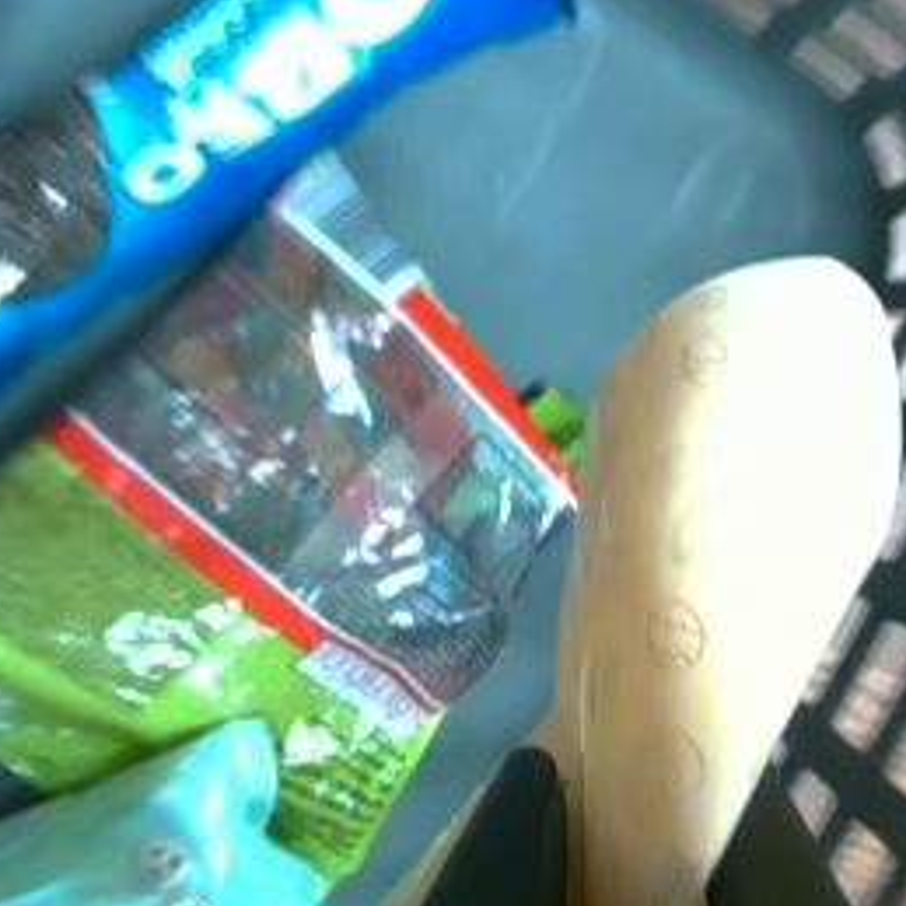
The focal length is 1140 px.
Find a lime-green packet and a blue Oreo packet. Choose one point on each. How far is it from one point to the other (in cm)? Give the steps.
Lime-green packet: pixel (246, 547), depth ≈ 29.7 cm
Blue Oreo packet: pixel (43, 222), depth ≈ 28.4 cm
Offset in the image plane ≈ 9.6 cm
Depth offset = 29.7 - 28.4 = 1.3 cm
Straight-line distance = √(offset in the image plane² + depth offset²) = √(9.6² + 1.3²) = 9.7 cm
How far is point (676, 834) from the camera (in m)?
0.076
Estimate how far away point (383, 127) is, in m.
0.314
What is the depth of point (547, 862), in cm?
7.4
